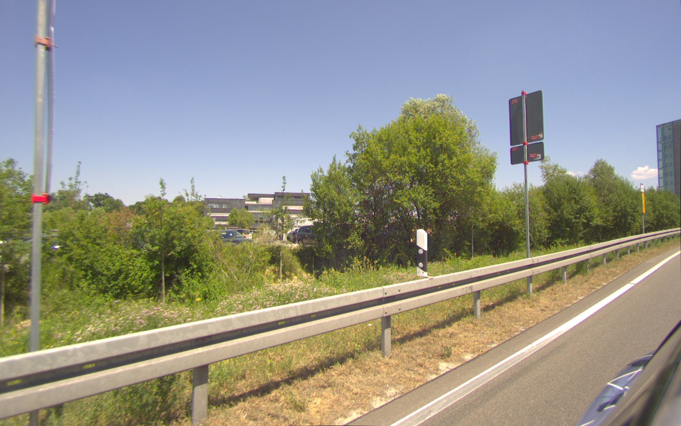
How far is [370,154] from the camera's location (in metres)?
18.8

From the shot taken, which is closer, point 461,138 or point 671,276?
point 671,276

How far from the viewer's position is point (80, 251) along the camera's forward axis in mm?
11474

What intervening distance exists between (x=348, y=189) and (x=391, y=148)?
3533 millimetres

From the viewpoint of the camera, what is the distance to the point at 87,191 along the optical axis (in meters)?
24.6

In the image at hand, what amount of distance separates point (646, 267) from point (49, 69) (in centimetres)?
1335

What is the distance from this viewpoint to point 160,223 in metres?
12.8

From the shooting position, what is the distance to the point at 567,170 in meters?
40.3

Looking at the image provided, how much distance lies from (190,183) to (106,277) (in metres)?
19.0

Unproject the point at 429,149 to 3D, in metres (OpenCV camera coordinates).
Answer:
(5.19, -3.17, 19.47)

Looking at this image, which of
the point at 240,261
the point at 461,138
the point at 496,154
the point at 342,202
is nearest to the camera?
the point at 240,261

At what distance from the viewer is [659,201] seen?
50907 mm

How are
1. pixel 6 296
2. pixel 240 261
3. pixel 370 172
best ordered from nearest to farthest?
pixel 6 296 → pixel 240 261 → pixel 370 172

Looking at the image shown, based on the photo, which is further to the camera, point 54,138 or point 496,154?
point 496,154

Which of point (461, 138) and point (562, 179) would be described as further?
point (562, 179)

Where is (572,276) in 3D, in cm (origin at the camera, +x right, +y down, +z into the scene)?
(575, 157, 856)

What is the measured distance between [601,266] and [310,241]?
1201cm

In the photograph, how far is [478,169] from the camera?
19.1 m

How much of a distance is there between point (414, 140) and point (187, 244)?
524 inches

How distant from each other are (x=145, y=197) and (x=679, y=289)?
15.3m

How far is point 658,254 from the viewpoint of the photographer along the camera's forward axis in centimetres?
1325

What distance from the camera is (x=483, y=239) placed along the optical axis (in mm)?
27429

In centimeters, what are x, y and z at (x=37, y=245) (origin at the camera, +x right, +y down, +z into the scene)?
(-883, 105, 1040)
